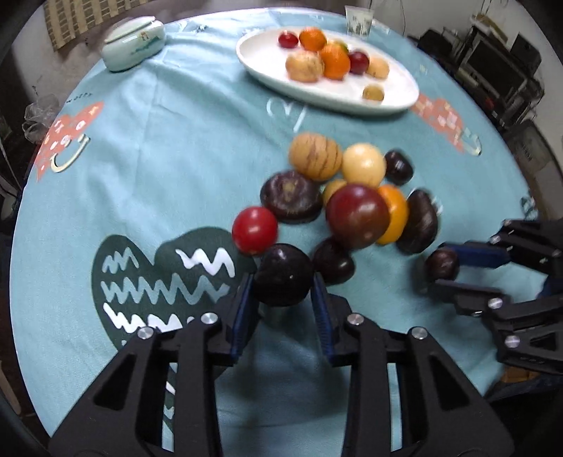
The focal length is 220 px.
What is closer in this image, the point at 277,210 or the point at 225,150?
the point at 277,210

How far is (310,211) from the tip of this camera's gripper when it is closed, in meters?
0.049

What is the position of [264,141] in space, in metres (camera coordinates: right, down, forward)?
(-0.015, -0.073, 0.184)

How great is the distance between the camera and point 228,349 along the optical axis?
66mm

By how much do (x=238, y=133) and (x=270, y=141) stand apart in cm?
3.1

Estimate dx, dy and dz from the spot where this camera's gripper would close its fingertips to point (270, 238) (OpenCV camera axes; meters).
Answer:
(-0.006, -0.025, 0.002)

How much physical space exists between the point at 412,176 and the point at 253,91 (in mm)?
194

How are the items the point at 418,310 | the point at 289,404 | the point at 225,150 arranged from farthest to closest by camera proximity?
the point at 225,150 > the point at 418,310 > the point at 289,404

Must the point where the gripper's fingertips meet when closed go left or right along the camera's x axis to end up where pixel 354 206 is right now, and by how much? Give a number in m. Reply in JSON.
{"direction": "right", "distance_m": 0.040}

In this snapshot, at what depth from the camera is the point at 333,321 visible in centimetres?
7.7

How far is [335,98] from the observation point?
172 millimetres

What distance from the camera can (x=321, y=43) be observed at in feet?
0.785

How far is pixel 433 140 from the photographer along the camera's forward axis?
0.215 metres

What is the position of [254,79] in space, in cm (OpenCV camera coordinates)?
(-3.3, -17.4, 22.0)

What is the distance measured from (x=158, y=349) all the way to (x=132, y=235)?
4.09 inches

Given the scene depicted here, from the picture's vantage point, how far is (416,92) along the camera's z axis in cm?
20.7

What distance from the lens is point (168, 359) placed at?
0.064m

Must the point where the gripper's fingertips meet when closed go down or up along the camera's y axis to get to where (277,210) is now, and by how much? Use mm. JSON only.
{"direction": "up", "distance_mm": 43}

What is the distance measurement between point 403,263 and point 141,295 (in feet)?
0.643

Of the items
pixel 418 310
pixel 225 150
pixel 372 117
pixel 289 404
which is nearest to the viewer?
pixel 289 404

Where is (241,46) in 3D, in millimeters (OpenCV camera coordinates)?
(-52, -229, 209)

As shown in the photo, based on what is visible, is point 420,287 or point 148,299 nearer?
point 148,299

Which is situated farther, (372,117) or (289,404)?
(372,117)

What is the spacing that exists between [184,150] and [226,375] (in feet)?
0.595

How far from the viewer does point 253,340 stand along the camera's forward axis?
0.120 metres

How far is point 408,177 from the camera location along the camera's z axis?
169 mm

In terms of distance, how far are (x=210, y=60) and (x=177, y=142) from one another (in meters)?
0.181
